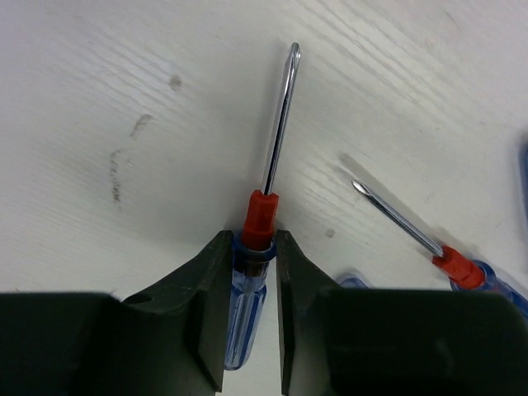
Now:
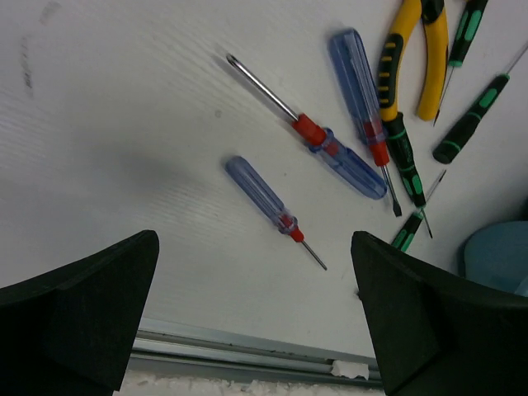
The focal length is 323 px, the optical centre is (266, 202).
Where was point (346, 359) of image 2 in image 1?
out of view
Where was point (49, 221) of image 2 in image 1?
hidden
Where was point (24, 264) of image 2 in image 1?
hidden
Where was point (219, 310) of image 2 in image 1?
out of view
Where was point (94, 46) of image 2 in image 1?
[186, 159]
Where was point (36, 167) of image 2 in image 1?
[122, 273]
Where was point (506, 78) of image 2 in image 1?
out of view
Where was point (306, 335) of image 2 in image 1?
out of view
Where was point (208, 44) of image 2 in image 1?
[330, 154]
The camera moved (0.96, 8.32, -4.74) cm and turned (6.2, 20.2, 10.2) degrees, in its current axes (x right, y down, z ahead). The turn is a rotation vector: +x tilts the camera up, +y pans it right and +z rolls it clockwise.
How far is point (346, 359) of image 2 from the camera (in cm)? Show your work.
Match in image 1: out of view, so can't triangulate
Depth by eye ≈ 34.3 cm
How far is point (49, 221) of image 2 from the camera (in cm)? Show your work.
Match in image 1: hidden, so can't triangulate
Depth by eye ≈ 17.5 cm
